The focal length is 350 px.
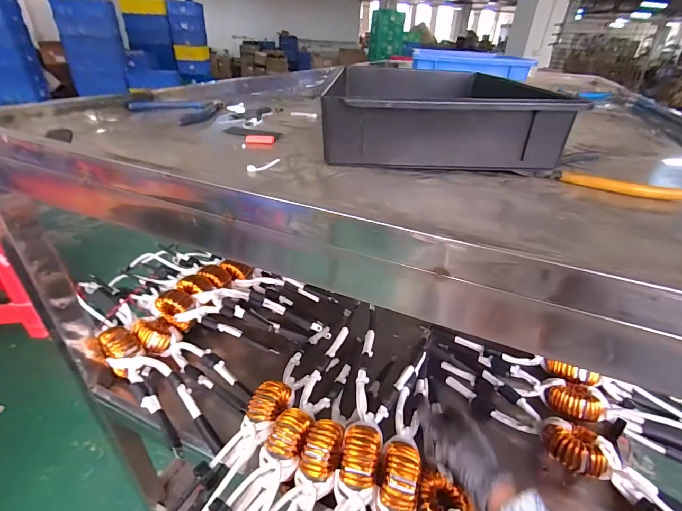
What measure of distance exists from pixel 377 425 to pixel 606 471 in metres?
0.297

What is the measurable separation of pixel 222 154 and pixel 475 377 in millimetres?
525

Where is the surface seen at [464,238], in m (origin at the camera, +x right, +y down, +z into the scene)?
(0.080, -0.011, 0.230)

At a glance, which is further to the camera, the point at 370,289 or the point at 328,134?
the point at 328,134

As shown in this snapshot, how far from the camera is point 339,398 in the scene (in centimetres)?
50.8

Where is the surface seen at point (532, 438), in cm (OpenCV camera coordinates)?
(28.0, 26.7, 51.8)

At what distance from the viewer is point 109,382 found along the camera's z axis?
565 millimetres

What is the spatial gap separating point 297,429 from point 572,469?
36.1 cm

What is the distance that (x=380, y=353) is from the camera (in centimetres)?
65.5

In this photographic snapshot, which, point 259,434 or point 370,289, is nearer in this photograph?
point 370,289

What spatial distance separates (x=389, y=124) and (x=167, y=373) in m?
0.464

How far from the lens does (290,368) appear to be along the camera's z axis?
1.788 feet

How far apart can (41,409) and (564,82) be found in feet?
7.831

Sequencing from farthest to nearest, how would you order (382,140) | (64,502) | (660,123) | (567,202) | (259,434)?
(64,502) → (660,123) → (259,434) → (382,140) → (567,202)

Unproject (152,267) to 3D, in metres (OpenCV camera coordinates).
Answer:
(-0.400, 0.026, 0.753)

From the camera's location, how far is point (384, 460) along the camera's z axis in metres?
0.406

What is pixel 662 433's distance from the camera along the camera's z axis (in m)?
0.515

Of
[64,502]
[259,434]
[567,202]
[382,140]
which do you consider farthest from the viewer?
[64,502]

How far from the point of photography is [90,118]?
1.415 ft

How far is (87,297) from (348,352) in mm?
478

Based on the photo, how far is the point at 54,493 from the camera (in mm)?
1177

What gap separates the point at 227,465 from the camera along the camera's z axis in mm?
414

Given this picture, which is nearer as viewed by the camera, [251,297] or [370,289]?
[370,289]
